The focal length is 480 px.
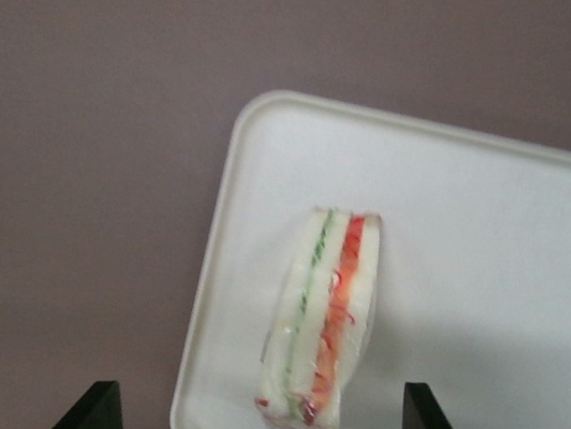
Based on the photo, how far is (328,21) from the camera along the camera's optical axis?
12.97 inches

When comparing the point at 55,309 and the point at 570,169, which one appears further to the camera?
the point at 55,309

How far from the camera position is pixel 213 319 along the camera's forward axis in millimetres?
335

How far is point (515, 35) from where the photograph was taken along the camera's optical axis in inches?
12.26

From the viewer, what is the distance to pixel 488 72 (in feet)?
1.029

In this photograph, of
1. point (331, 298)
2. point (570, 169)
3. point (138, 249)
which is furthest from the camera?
point (138, 249)

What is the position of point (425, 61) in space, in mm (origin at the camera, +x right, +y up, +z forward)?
(93, 101, 320)

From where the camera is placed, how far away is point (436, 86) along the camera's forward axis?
0.318 metres

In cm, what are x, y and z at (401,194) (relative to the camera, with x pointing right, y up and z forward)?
(7.8, 1.3, 31.8)

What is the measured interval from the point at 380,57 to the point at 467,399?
0.236 metres

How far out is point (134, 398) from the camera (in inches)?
13.66

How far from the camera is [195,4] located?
13.50 inches

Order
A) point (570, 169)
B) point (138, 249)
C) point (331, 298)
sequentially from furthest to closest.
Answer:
point (138, 249) > point (570, 169) > point (331, 298)

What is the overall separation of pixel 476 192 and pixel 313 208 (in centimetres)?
10.8

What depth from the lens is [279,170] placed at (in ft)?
1.081

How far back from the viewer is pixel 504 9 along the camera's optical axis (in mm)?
313

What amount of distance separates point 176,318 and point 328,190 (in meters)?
0.141

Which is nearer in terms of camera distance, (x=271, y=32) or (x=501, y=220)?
(x=501, y=220)

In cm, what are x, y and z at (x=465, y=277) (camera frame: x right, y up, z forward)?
(11.9, -4.2, 31.2)

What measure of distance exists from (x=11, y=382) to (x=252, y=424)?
0.610 feet

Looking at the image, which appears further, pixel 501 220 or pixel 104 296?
pixel 104 296

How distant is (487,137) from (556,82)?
56 mm
